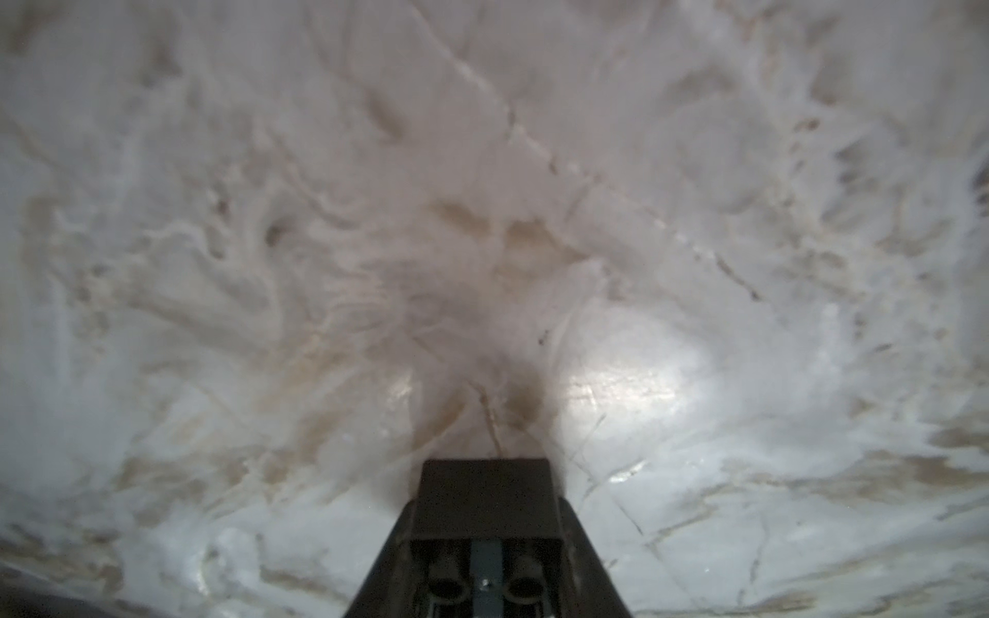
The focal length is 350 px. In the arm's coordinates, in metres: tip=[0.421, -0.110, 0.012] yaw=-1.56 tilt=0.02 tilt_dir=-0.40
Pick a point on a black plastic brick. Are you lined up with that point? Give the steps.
Black plastic brick: pixel (483, 495)
Spot straight below the gripper: (489, 512)
Offset right in the image ≈ -0.001 m
Offset up in the image ≈ 0.020 m
Image right, in the arm's axes = (cos(yaw), sin(yaw)) = (cos(-1.56), sin(-1.56)) = (0.011, -1.000)
Image up, in the arm's axes = (-sin(yaw), cos(yaw)) = (1.000, 0.011)
Move = offset right × image right + offset up × image up = -0.001 × (0.011, -1.000) + 0.020 × (1.000, 0.011) = (0.020, 0.001) m
Target = tip + move = (0.421, -0.110) + (0.020, 0.001) = (0.441, -0.109) m
Distance to move = √(0.020² + 0.001²) = 0.02002 m
Lined up (within 0.02 m)? 0.02002 ≥ 0.02, so no
